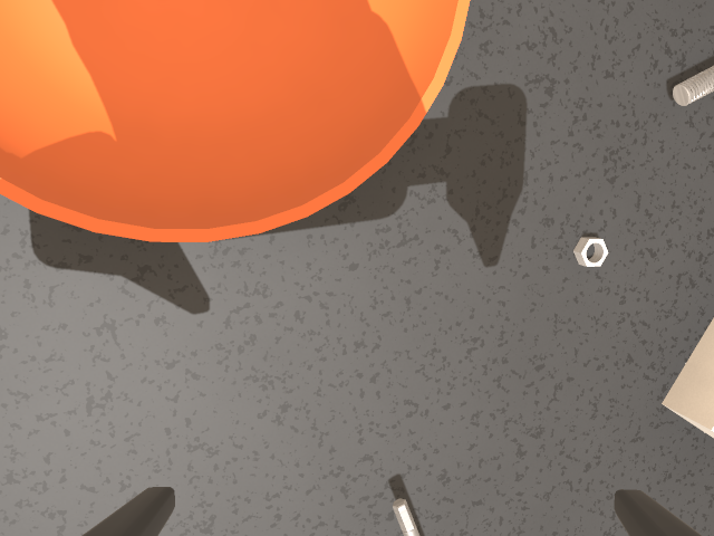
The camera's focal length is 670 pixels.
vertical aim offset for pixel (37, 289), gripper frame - 3.1 cm up
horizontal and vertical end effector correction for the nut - 7.1 cm right, then 3.4 cm up
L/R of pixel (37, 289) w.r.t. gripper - left
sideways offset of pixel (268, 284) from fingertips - 3.8 cm left
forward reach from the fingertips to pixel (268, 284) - 7.7 cm
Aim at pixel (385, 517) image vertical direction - down
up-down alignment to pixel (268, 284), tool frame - 3.0 cm up
